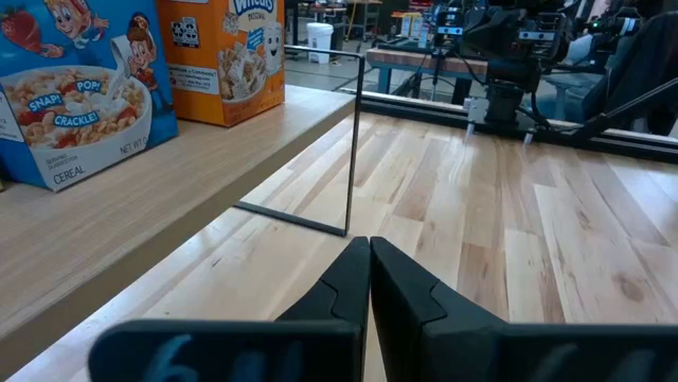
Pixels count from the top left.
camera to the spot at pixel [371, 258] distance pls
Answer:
Approximately 89 millimetres
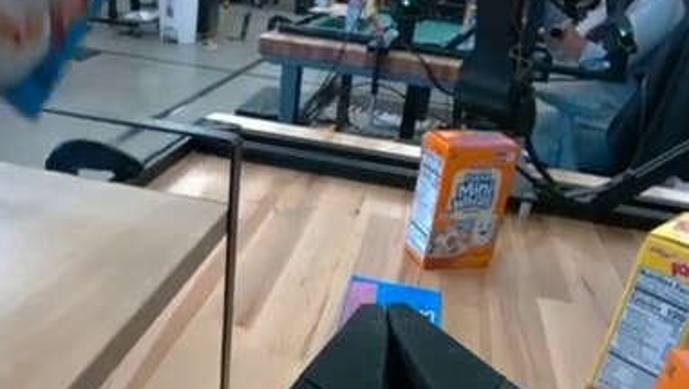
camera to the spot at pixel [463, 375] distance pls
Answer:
Approximately 74 millimetres
